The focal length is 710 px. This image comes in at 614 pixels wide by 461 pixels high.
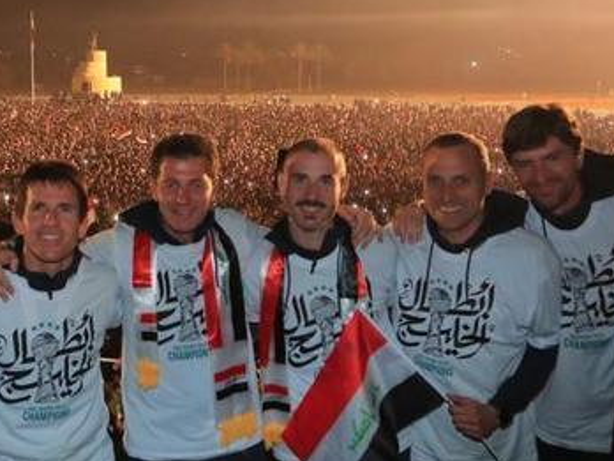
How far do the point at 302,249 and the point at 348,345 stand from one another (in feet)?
1.60

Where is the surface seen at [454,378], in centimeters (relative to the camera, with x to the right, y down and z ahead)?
(64, 68, 358)

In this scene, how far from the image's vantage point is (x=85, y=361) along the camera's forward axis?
311cm

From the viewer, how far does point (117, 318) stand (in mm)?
3369

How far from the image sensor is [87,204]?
321 centimetres

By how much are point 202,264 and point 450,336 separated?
120 cm

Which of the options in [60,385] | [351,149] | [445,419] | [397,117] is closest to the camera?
[60,385]

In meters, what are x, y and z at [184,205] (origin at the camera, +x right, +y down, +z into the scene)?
(-0.58, -0.12, 3.33)

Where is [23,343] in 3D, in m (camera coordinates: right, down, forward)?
(-1.22, 0.50, 2.93)

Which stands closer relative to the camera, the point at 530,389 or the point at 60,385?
the point at 60,385

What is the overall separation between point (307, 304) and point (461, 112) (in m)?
82.8

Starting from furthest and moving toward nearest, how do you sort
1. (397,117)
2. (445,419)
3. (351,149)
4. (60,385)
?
(397,117) → (351,149) → (445,419) → (60,385)

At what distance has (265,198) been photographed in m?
26.4

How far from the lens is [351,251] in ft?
11.8

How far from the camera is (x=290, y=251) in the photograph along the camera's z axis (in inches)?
139

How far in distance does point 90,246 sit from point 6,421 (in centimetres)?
92

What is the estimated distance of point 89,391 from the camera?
3.15m

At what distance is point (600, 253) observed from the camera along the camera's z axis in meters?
4.04

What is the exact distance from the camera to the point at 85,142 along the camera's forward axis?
3966cm

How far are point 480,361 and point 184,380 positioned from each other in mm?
1369

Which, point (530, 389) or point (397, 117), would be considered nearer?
point (530, 389)

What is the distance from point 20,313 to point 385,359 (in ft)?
5.50

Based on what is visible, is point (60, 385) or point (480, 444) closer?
point (60, 385)
